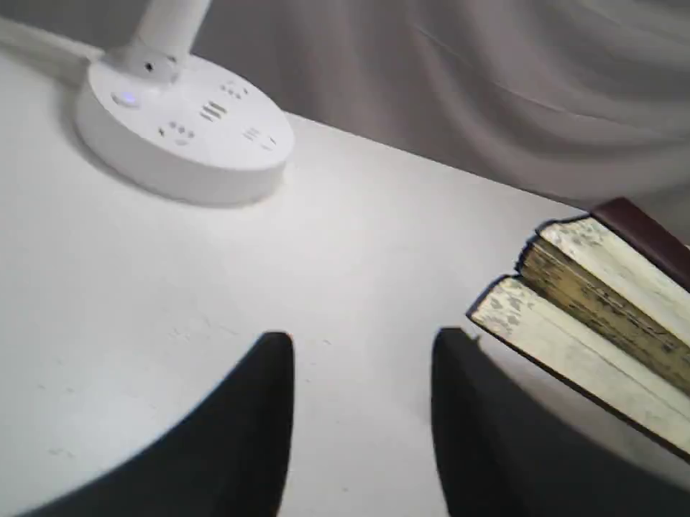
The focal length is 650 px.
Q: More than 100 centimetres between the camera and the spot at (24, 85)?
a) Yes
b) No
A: b
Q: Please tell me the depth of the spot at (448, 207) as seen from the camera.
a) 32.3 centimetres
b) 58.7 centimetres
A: b
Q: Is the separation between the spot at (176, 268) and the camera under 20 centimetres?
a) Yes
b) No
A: b
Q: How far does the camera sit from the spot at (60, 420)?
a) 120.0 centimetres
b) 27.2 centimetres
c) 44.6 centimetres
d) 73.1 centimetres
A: b
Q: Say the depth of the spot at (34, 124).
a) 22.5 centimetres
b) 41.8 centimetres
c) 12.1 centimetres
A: b
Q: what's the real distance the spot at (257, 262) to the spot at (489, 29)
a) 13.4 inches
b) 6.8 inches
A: a
